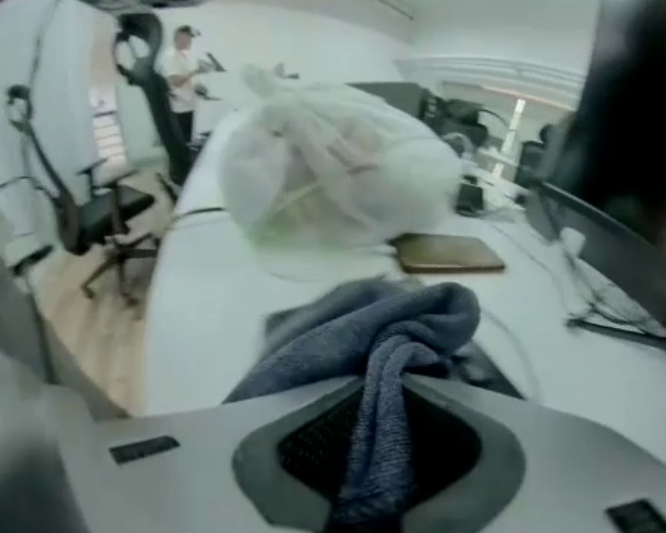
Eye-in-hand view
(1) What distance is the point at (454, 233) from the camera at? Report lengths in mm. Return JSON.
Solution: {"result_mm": 298}
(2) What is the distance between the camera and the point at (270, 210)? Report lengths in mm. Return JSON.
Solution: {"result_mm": 229}
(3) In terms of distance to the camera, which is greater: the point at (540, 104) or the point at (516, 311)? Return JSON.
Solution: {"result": "point at (540, 104)"}
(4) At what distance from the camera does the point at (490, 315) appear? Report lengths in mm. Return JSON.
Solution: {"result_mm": 178}
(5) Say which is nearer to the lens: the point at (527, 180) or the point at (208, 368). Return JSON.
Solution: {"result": "point at (208, 368)"}
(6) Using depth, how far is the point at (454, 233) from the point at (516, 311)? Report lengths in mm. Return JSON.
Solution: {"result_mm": 154}
